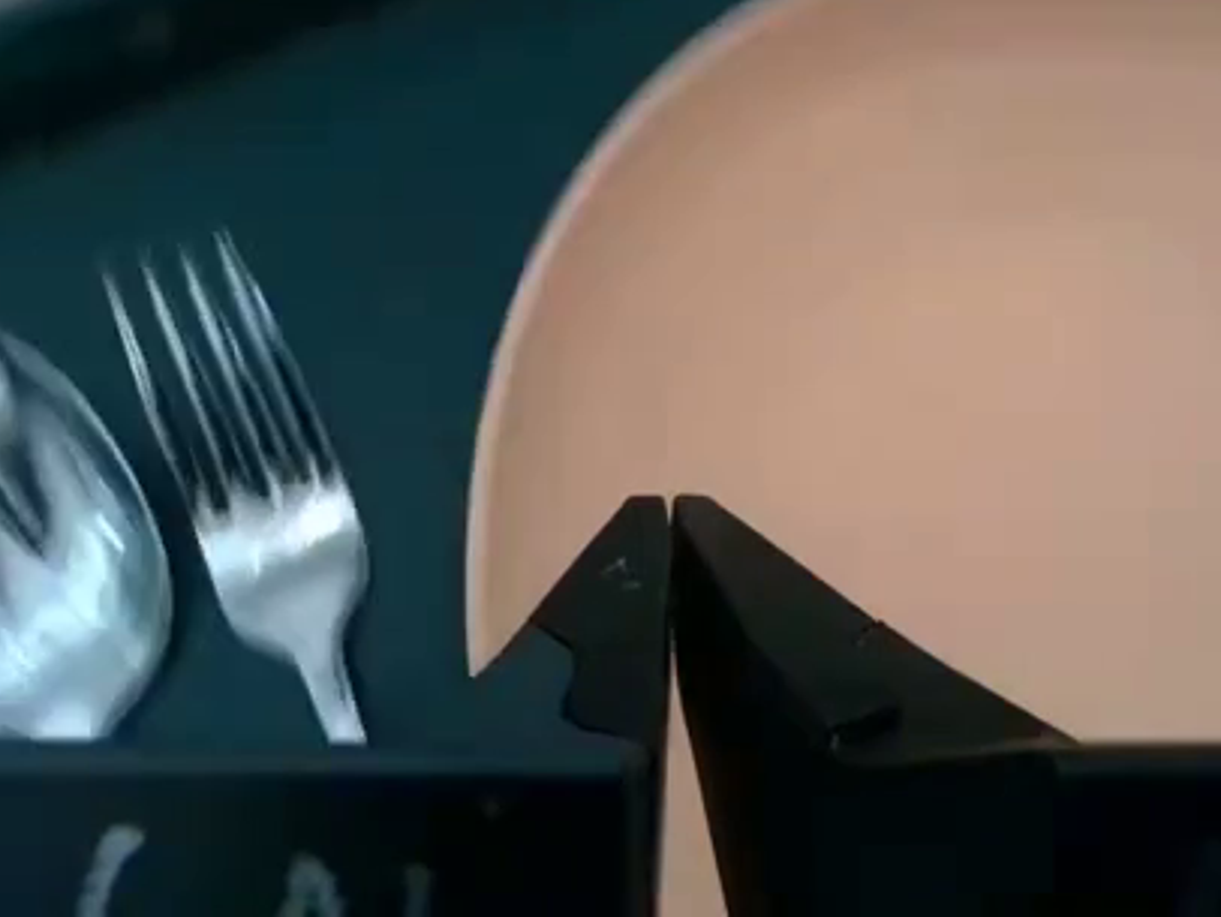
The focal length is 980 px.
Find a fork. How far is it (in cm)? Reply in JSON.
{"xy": [248, 446], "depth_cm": 16.7}
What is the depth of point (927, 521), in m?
0.16
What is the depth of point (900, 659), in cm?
6.8
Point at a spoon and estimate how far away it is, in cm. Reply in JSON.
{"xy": [7, 542], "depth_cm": 15.1}
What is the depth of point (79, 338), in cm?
17.1
